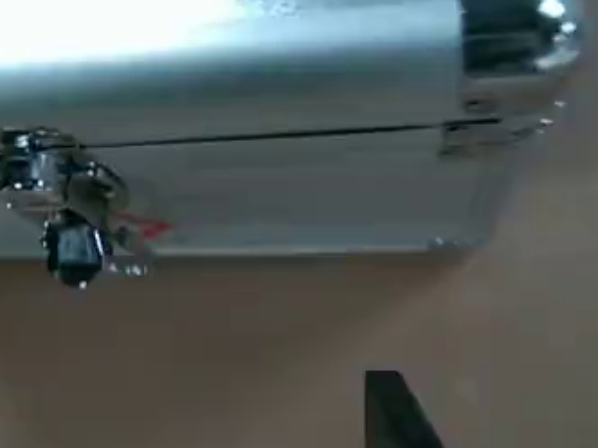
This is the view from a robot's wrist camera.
what sideways move puts the gripper in line with the latch at (51, 182) in centimetres?
Answer:
Left by 3.0cm
If we only count the gripper's forward direction, how far is the latch at (51, 182) from the fingertips in centimetres?
Answer:
2.5cm
